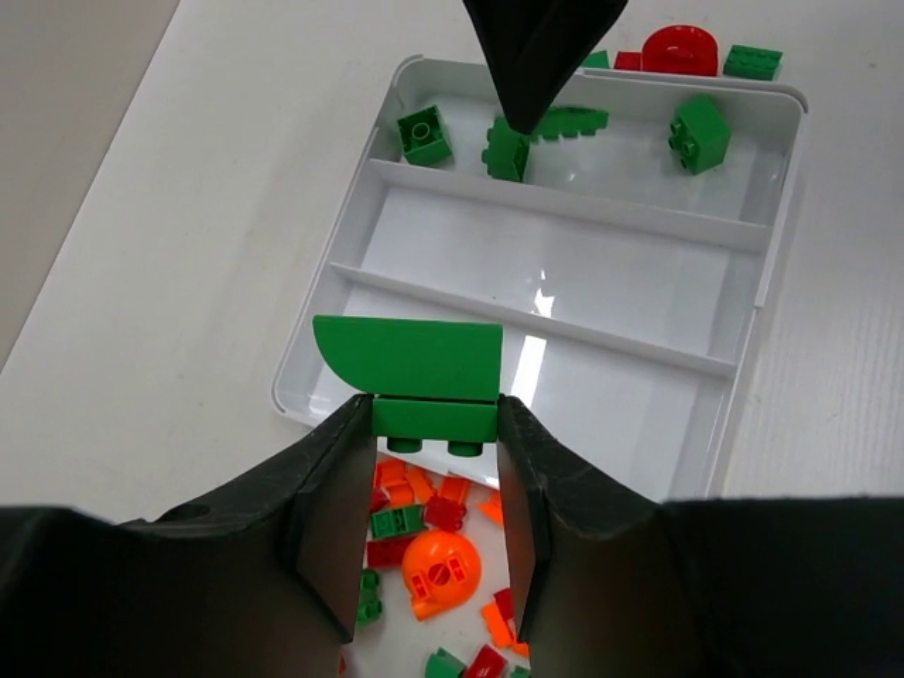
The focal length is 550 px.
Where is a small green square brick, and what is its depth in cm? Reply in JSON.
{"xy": [745, 62], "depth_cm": 35.9}
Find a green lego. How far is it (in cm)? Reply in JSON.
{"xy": [701, 133], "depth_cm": 32.3}
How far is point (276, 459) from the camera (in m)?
0.099
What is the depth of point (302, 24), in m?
0.503
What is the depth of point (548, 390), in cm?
34.4
